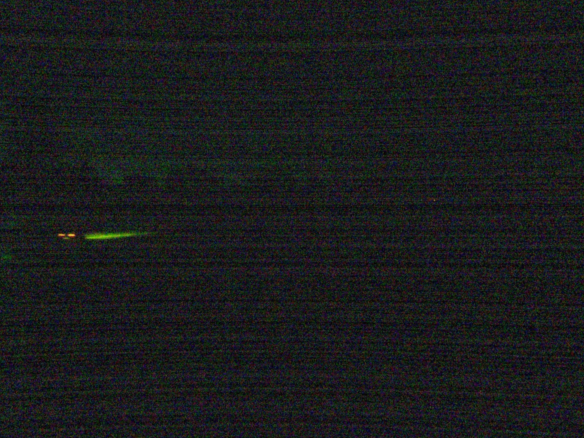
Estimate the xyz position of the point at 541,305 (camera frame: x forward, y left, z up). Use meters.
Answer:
(9.20, -5.16, -1.74)

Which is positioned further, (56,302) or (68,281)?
(68,281)

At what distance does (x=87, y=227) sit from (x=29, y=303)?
63321 millimetres

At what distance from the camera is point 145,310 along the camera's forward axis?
25.7 feet

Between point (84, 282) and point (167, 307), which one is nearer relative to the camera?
point (167, 307)

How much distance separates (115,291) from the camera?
10064 millimetres

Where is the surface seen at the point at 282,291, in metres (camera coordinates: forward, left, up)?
(10.49, 0.24, -1.75)

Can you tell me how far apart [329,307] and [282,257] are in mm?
15015

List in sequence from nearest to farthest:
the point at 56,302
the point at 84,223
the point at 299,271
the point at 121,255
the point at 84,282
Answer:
the point at 56,302 < the point at 84,282 < the point at 299,271 < the point at 121,255 < the point at 84,223

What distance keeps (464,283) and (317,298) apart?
16.7 feet

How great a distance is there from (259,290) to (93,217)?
67.9 meters

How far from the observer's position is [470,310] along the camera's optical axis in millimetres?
8147

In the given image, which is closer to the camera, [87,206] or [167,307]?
[167,307]

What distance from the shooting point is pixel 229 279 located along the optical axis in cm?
1358

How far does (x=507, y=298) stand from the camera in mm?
10249

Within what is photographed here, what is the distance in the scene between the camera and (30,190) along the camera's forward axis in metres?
61.8

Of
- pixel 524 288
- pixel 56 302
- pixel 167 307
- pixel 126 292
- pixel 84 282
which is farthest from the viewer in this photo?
pixel 84 282

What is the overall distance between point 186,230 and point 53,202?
22028 millimetres

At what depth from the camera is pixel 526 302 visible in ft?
31.4

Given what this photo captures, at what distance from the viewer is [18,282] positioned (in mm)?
12142

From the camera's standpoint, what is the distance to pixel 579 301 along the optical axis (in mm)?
9916

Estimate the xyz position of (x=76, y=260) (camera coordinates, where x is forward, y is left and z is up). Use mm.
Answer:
(21376, 11396, -2084)

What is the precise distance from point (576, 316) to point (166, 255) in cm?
2111
